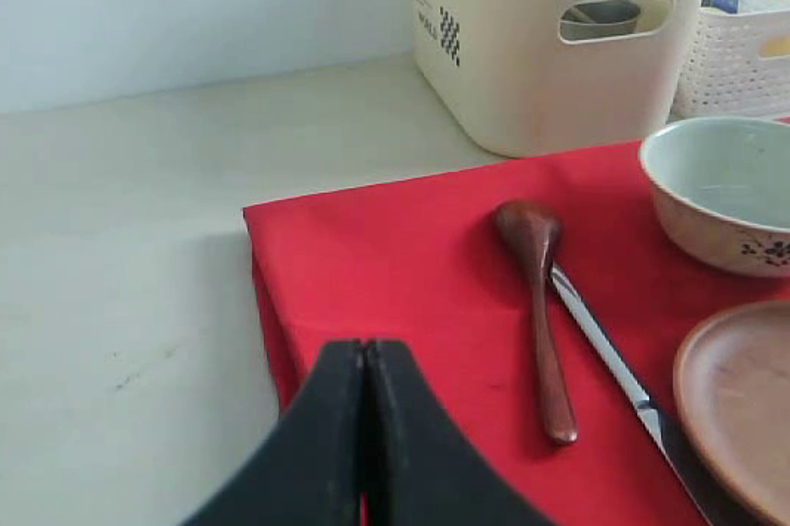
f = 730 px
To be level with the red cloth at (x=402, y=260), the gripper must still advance 29 cm.
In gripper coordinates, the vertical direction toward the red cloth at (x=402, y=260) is down.
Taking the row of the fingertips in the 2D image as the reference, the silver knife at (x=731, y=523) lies below it.
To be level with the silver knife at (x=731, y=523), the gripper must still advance 13 cm.
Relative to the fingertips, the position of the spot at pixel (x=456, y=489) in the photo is lower.
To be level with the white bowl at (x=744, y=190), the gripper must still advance 33 cm.
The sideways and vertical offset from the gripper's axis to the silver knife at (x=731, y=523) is 14 cm to the right and 15 cm down.
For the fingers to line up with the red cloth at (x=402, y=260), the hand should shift 2 cm to the right.
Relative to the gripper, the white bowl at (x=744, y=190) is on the right.
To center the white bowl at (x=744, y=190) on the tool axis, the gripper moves 24 cm to the right and 8 cm down.
